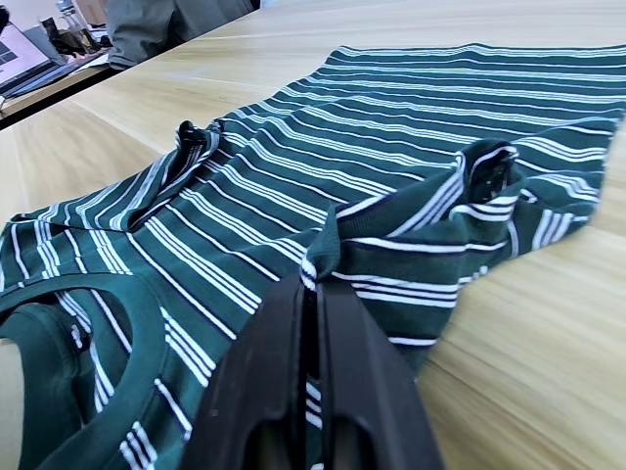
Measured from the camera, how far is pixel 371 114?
0.250 metres

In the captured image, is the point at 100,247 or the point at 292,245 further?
the point at 100,247

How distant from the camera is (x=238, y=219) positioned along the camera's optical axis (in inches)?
7.95

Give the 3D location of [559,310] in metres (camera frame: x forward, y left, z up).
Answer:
(0.115, -0.096, -0.023)

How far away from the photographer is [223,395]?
60 mm

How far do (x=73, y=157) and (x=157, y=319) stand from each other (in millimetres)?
370

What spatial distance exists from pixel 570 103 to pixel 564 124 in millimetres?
30

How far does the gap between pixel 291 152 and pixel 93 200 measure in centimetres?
18.0

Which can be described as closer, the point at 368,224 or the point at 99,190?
the point at 368,224

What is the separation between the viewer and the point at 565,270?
0.124 metres

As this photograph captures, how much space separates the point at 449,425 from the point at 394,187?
4.88 inches

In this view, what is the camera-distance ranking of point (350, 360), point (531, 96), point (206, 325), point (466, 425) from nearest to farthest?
point (350, 360)
point (466, 425)
point (206, 325)
point (531, 96)

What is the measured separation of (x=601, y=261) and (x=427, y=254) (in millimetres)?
75

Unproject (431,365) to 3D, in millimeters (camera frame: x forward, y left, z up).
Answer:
(114, -45, -43)

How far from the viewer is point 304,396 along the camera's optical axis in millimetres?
65

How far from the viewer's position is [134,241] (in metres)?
0.214

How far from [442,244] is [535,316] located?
46 mm

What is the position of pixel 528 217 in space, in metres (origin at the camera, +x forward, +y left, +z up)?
(0.127, -0.091, 0.015)

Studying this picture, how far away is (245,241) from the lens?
0.608 ft

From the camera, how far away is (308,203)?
0.192 meters

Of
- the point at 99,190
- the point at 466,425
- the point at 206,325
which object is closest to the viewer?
the point at 466,425

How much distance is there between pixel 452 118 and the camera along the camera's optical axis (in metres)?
0.213

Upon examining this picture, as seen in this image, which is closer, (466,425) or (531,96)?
(466,425)
